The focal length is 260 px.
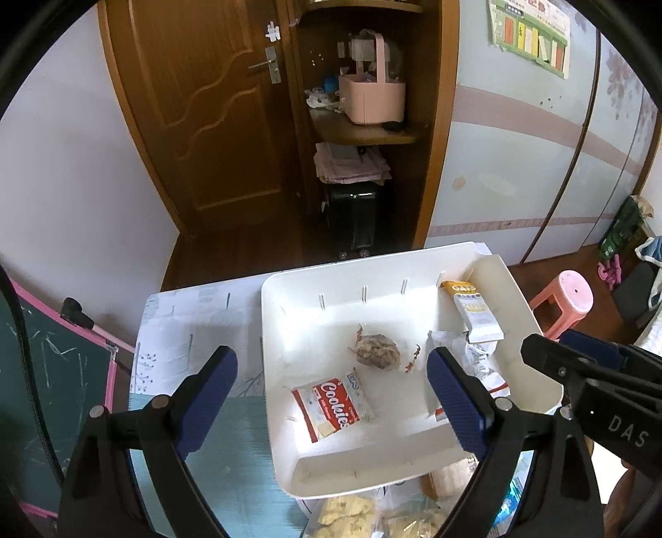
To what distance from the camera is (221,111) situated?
3.044ft

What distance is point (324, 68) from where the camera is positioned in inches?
32.71

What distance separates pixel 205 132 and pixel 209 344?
114.1 cm

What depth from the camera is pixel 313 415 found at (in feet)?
0.866

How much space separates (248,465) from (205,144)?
132.9 centimetres

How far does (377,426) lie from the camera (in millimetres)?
258

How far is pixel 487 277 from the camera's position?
314 mm

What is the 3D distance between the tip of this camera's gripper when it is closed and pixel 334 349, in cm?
20.3

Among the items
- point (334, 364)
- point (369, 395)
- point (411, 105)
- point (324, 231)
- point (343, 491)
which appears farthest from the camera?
point (324, 231)

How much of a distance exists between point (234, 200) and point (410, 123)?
1.061 metres

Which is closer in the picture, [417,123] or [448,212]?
[417,123]

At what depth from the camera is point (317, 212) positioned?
1.459 metres

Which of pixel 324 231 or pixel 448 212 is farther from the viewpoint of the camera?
pixel 324 231

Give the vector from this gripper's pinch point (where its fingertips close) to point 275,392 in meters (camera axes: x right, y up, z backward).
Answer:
(-0.052, -0.075, -0.098)

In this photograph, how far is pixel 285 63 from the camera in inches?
31.14

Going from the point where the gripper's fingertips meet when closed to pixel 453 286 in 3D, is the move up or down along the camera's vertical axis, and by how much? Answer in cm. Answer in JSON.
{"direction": "up", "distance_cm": 2.6}

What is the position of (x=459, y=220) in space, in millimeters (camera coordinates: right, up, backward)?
(493, 226, -856)

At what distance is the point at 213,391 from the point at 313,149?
1283mm

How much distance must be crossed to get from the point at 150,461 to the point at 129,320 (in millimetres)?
1193

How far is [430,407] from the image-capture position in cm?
26.5

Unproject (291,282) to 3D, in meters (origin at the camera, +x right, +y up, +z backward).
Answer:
(-0.045, -0.002, -0.303)

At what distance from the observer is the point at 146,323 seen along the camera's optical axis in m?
0.363

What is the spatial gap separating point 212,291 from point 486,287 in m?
0.430

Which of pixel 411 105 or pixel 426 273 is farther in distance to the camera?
pixel 411 105

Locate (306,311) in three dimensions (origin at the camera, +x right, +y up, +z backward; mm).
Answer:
(-31, -43, -354)

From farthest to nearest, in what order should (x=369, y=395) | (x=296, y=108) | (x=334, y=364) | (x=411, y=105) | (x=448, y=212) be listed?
(x=296, y=108) > (x=448, y=212) > (x=411, y=105) > (x=334, y=364) > (x=369, y=395)

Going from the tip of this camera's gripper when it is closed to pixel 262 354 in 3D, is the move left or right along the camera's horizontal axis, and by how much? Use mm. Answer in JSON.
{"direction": "left", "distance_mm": 91}
